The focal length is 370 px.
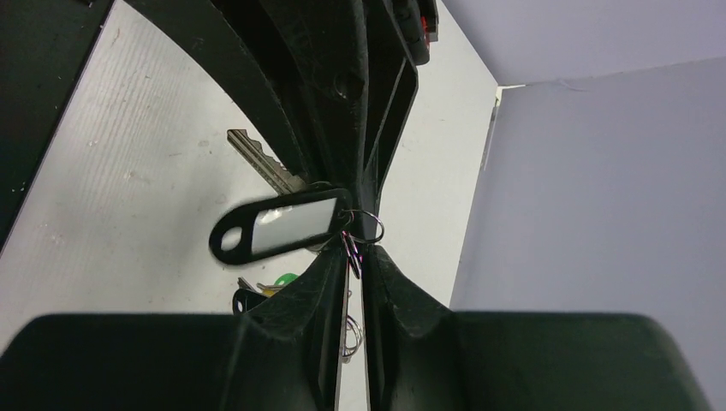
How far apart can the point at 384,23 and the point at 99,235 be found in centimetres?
30.7

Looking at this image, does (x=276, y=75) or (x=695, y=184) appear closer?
(x=276, y=75)

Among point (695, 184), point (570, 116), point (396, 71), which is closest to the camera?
point (396, 71)

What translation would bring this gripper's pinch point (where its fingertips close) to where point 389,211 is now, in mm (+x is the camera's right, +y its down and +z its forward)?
(51, -8, 451)

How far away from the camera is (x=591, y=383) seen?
29 mm

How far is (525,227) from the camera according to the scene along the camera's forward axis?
77.0 cm

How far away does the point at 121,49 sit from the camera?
12.08 inches

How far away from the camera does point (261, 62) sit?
0.10m

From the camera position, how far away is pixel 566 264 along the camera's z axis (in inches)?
27.41

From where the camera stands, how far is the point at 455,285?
2.667 ft

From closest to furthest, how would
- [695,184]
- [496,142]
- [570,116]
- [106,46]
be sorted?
1. [106,46]
2. [695,184]
3. [570,116]
4. [496,142]

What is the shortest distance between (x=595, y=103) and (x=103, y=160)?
2.780 feet

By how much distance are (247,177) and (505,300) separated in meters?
0.58

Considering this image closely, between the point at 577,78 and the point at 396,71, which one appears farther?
the point at 577,78

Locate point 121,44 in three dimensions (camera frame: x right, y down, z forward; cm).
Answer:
(-19.9, -13.4, 30.7)

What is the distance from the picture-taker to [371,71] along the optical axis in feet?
0.44

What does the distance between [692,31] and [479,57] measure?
13.74 inches

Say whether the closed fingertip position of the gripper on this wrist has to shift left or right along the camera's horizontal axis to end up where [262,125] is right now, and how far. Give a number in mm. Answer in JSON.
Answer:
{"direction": "left", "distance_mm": 28}

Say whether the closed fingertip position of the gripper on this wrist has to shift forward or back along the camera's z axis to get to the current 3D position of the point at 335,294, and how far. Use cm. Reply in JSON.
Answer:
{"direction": "back", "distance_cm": 3.2}

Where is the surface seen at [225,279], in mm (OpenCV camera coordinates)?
(-143, 79, 393)

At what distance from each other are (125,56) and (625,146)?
799 millimetres

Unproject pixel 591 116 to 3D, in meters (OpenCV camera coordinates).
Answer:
(0.472, -0.182, 0.753)

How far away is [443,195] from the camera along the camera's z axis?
0.72m

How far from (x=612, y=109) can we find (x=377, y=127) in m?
0.79

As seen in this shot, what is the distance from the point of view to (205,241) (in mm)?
374

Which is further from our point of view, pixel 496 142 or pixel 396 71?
pixel 496 142

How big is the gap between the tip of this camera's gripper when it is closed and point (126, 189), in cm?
26.2
